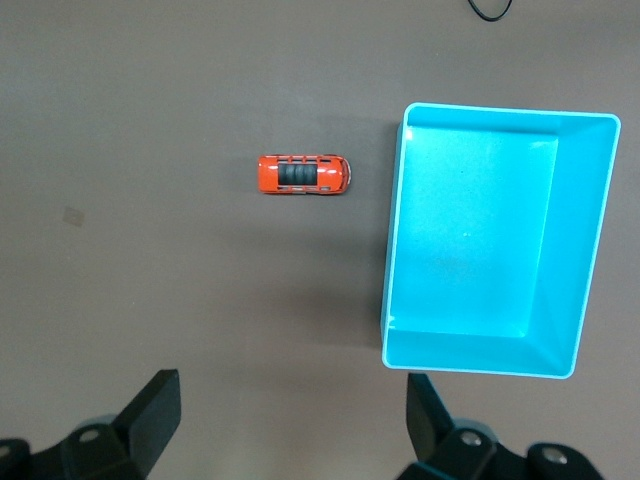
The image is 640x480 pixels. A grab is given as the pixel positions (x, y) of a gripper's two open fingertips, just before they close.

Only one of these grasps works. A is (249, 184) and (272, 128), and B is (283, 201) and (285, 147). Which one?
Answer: B

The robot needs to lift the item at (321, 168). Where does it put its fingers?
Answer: [[303, 148], [303, 200]]

